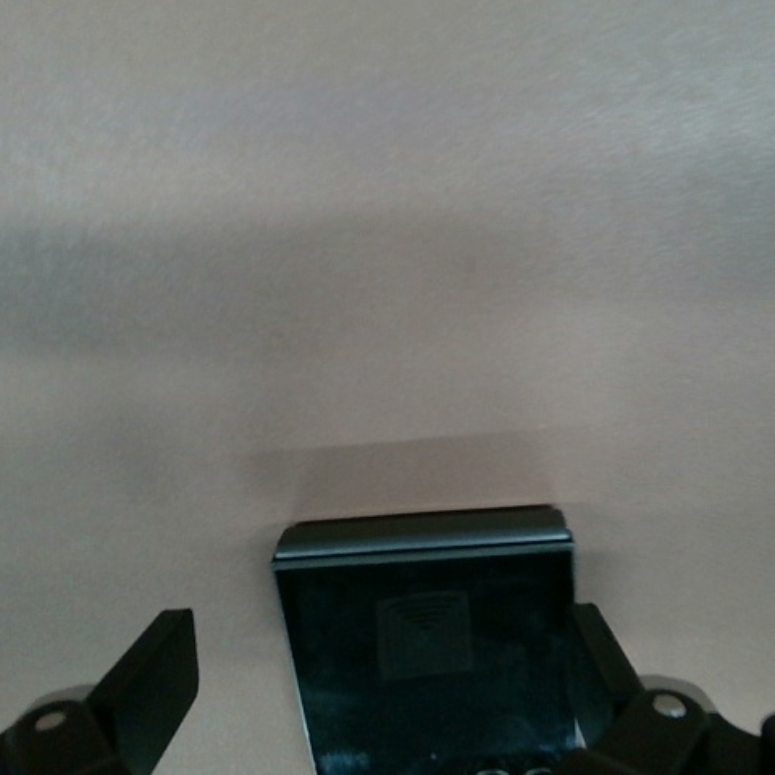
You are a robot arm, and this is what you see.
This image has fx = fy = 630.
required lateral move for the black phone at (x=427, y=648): Right
